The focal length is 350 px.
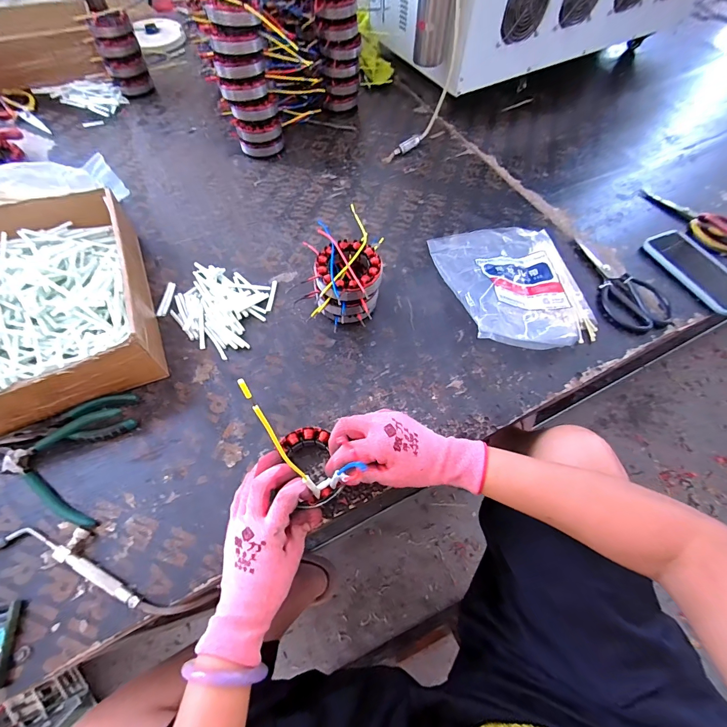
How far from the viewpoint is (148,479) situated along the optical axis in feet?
1.342

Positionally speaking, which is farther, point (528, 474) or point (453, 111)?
point (453, 111)

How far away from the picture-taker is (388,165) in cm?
72.3

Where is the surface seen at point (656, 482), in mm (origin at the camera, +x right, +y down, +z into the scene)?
(782, 318, 946)

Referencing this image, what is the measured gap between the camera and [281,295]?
55.1cm

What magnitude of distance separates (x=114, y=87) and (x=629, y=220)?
1141mm

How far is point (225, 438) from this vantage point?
43.5 centimetres

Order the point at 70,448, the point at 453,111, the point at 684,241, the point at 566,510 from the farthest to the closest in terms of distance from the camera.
the point at 453,111
the point at 684,241
the point at 70,448
the point at 566,510

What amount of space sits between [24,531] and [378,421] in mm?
393

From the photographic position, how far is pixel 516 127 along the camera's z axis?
2.599 ft

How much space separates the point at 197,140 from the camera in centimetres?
75.5

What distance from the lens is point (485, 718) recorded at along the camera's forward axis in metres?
0.354

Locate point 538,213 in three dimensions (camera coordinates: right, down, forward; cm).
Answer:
(32.0, -27.4, 64.7)

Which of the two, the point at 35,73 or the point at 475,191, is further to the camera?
the point at 35,73

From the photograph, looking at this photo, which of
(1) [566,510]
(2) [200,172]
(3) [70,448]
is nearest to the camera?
(1) [566,510]

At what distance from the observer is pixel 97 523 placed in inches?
15.06

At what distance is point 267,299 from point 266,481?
289 mm

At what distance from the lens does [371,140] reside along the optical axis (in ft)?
2.523

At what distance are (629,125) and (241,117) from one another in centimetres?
88.4

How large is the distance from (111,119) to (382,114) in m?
0.606

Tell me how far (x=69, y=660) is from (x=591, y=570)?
1.668ft

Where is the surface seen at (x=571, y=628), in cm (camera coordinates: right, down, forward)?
(20.7, 26.4, 35.3)
